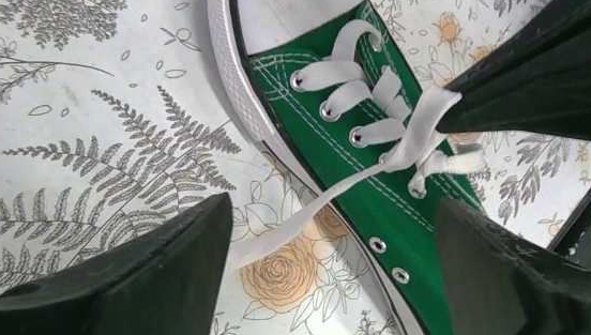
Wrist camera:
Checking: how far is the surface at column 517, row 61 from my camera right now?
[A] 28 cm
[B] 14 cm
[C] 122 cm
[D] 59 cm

[B] 14 cm

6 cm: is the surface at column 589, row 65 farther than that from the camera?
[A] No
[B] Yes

[B] Yes

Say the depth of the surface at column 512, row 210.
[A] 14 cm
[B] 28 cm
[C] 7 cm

[B] 28 cm

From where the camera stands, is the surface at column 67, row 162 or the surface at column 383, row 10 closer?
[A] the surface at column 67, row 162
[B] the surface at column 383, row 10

[A] the surface at column 67, row 162

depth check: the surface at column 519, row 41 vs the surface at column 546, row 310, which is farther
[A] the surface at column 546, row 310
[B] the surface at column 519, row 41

[B] the surface at column 519, row 41

